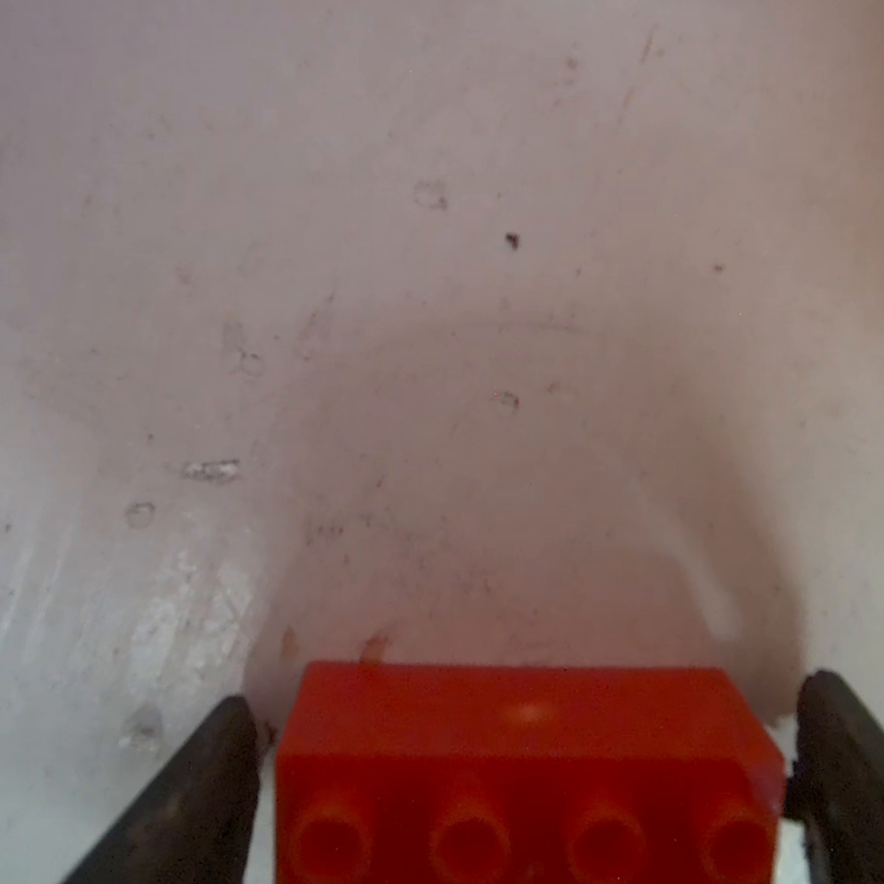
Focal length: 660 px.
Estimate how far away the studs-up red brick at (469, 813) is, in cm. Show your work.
Real span ~ 5.6 cm
Edge pixels: (276, 812), (777, 816)
Span in pixels = sqrt((777 - 276)**2 + (816 - 812)**2) = 501 px
Distance from the camera = focal length * real span / span in pixels = 660 * 5.6 / 501 = 7.4 cm
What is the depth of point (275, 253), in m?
0.089
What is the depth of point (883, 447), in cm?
9.7
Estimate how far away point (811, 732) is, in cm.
9.0
